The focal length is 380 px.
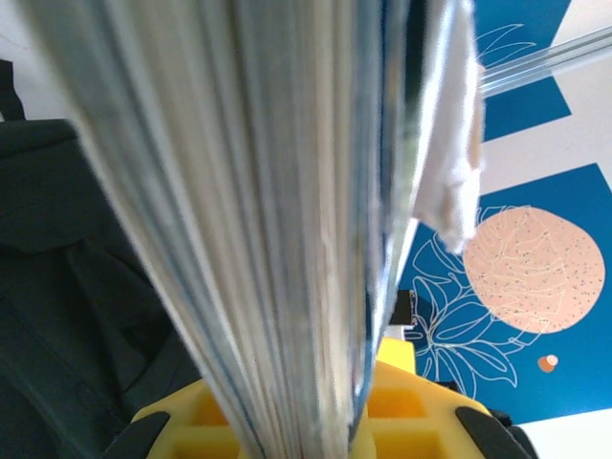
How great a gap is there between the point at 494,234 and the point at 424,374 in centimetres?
30.4

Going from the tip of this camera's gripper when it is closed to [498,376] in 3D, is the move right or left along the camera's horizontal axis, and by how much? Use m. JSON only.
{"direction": "right", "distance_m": 0.344}

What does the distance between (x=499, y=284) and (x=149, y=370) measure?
650 millimetres

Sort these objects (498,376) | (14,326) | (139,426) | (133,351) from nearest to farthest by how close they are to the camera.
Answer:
1. (139,426)
2. (14,326)
3. (133,351)
4. (498,376)

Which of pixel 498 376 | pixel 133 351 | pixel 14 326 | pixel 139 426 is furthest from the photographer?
pixel 498 376

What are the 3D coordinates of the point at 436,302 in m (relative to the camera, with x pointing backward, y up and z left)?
(-0.737, -0.148, -0.255)

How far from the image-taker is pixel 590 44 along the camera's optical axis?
726 mm

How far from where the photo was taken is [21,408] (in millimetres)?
223

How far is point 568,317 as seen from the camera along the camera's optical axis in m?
0.67

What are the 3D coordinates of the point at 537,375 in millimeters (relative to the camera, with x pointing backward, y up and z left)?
(-655, -261, -407)

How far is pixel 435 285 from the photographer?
74.7 centimetres

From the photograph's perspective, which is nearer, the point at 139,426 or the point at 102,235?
the point at 139,426

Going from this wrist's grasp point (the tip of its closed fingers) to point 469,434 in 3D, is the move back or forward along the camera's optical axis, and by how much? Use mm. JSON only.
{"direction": "back", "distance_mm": 36}

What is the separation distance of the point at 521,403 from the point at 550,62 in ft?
2.16

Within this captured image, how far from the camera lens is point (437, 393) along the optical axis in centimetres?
6.8

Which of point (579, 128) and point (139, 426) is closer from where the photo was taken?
point (139, 426)

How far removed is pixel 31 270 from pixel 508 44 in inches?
33.22

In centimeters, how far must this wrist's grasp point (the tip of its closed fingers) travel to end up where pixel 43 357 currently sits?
21.7

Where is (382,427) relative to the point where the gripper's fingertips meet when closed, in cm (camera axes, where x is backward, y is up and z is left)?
(3.4, 0.3, -1.0)

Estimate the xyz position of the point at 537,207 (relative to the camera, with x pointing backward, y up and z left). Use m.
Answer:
(-0.725, 0.038, -0.449)

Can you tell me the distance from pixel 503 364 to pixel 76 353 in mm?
685

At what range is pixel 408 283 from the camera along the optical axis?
0.76m

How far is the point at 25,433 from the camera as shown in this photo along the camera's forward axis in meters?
0.23

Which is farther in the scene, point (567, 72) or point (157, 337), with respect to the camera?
point (567, 72)

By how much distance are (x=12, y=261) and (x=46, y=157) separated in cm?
8.9

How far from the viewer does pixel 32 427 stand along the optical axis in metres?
0.23

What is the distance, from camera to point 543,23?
2.280ft
